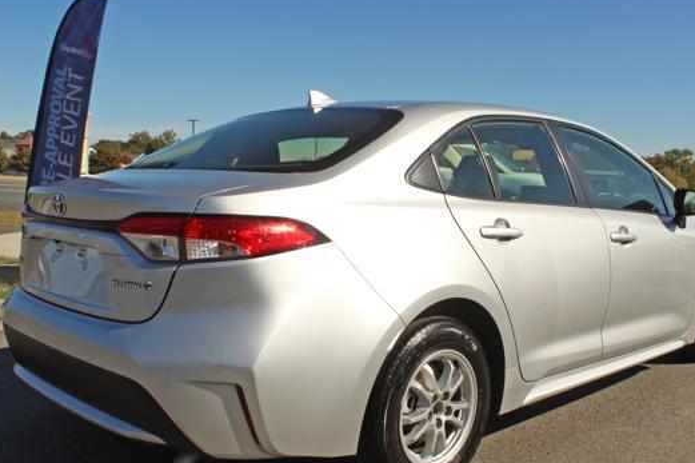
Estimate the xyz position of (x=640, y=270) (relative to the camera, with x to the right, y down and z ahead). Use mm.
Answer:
(1585, 209, 3668)

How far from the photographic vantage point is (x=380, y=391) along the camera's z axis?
2.45 metres

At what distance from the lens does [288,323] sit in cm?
222

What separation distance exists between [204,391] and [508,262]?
138 centimetres

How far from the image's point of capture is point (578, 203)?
3456mm

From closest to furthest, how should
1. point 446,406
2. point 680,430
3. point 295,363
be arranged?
point 295,363, point 446,406, point 680,430

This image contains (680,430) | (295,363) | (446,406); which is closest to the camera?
(295,363)

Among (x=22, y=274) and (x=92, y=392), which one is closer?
(x=92, y=392)

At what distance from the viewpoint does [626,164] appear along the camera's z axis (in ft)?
13.2

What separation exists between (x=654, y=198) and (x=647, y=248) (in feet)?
1.75

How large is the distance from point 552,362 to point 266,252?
5.20 ft

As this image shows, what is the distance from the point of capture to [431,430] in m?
2.70

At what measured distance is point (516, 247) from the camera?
2.96 metres

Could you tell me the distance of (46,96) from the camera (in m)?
7.57

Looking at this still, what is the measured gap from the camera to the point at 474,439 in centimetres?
285

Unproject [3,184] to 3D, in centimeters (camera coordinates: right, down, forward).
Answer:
(-2109, -285, 4339)

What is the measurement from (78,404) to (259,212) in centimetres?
102

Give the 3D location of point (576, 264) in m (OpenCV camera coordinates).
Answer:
(1.09, 0.16, 3.23)

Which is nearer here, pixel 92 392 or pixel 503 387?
pixel 92 392

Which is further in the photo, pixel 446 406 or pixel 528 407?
pixel 528 407

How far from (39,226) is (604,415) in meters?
2.91

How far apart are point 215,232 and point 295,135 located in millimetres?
973

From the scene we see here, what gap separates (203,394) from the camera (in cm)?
221
